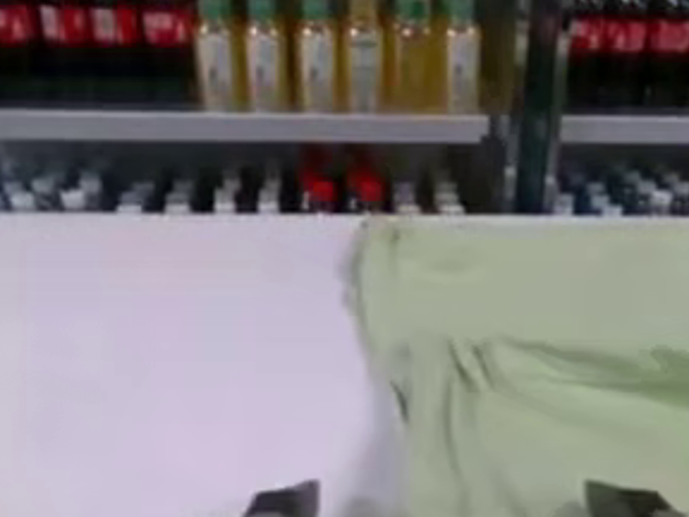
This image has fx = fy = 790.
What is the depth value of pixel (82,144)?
144.4cm
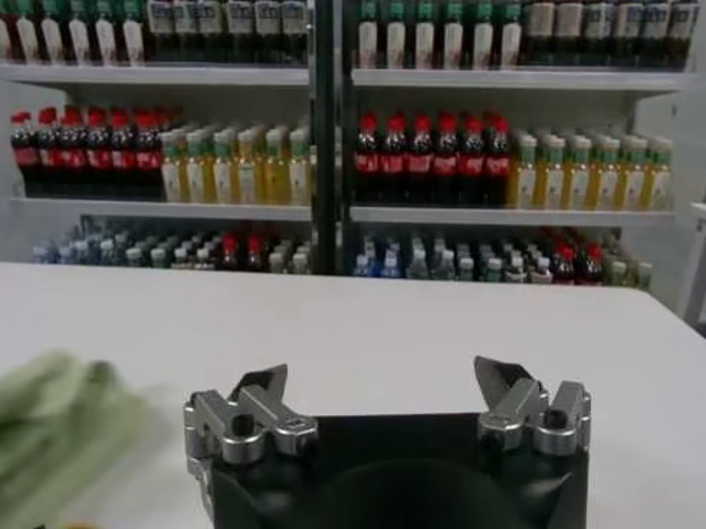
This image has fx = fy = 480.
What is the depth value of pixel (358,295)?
57.4cm
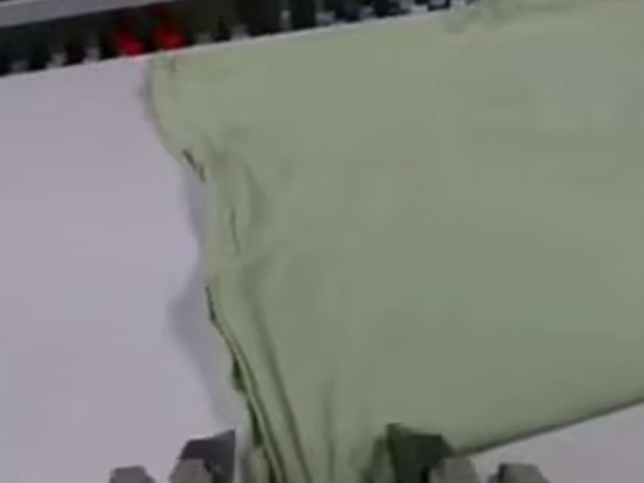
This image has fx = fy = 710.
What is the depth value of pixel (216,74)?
56.0cm
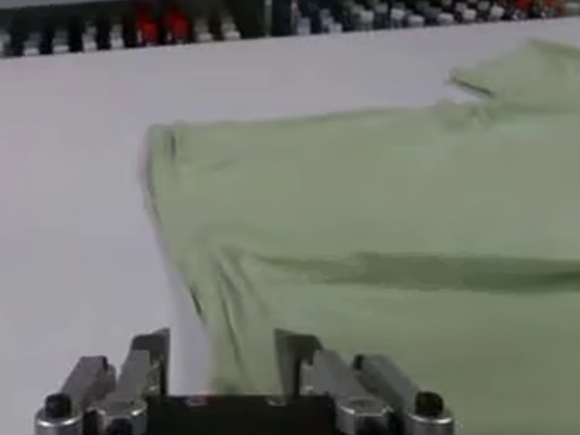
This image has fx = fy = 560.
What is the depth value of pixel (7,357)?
29.5cm
